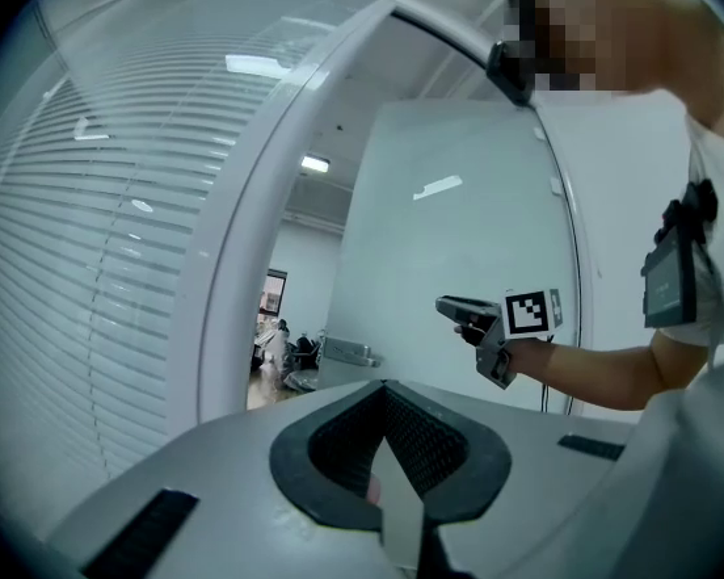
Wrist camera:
is the spot at (360, 373) closer than 50 cm to the camera
Write 1 for yes and 0 for no. 0
For the log: distance between the spot at (437, 146) and the door @ (454, 217) in centimeters? 36.7 cm
For my depth test, please say which of the door @ (454, 217) and the spot at (336, 212) is the farther object. the spot at (336, 212)
Where along the depth axis is the spot at (479, 319), counting from the camera in centimeters? 28.8 cm
the depth at the spot at (437, 146) in centimeters? 69.7 cm
Compute the norm of the vector from the spot at (360, 373) to the spot at (307, 366). Answer in centimeters. 210.3 cm
does the spot at (329, 323) sit closer to the lens than the spot at (314, 252) does
Write 1 for yes and 0 for no. 1
